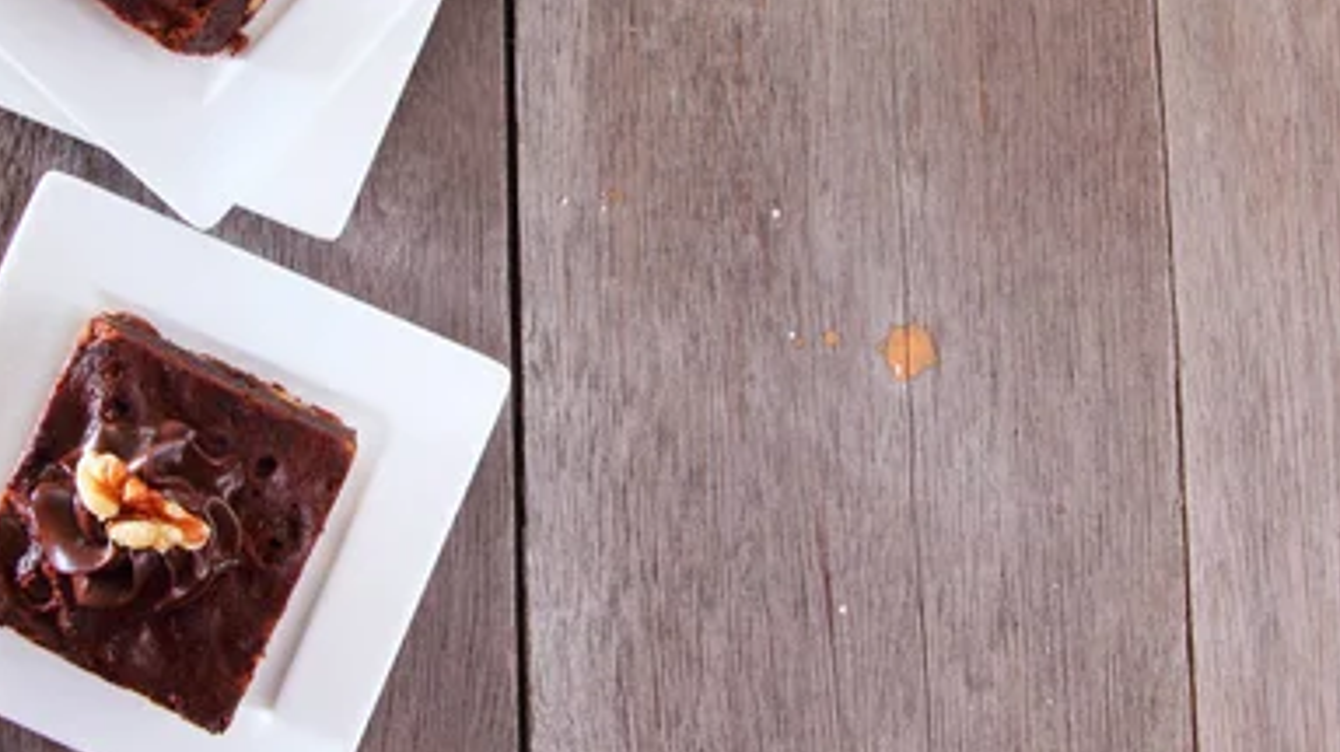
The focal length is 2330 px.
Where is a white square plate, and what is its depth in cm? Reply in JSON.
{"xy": [341, 578], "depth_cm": 57.2}
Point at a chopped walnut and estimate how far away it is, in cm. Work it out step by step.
Pixel: (134, 508)
Opposite edges: (78, 470), (201, 547)
Size in pixels = √((201 - 78)² + (547 - 470)²) = 145 px
Physical size ≈ 3.3 cm
Distance from the camera = focal length × physical size / size in pixels = 2330 × 3.3 / 145 = 53.0 cm
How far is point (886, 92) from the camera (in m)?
0.605
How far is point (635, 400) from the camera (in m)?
0.597
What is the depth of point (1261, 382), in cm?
61.1
